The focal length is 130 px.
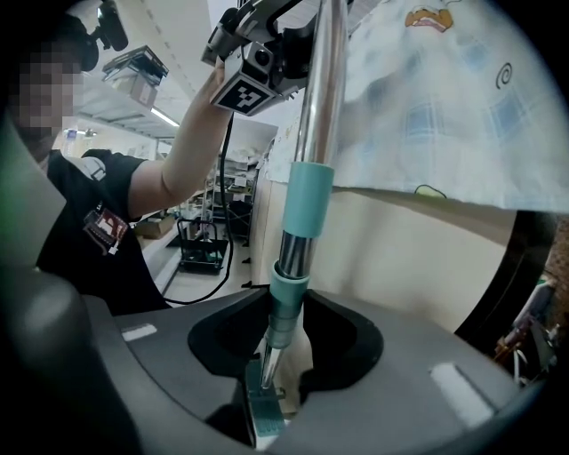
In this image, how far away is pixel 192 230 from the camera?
6.811ft

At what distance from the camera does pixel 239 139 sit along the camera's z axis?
109.65 inches

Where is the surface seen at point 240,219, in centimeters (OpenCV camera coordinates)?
(-88.0, -11.6, 259.6)

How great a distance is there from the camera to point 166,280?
1.196 meters

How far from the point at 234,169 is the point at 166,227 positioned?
7.766 feet

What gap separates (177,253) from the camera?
5.509ft

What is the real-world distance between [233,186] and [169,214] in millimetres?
2065

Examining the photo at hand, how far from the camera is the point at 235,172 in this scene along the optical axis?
10.497 ft

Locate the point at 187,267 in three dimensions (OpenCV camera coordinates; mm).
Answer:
(-1393, 605, 1622)

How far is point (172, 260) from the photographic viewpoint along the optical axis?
1.518m

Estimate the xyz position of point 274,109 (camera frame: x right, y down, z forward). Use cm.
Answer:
(-19.6, -223.2, 209.1)

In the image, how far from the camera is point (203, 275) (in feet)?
5.487

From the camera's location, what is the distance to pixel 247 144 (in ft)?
9.436

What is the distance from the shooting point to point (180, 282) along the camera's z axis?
1.422 meters
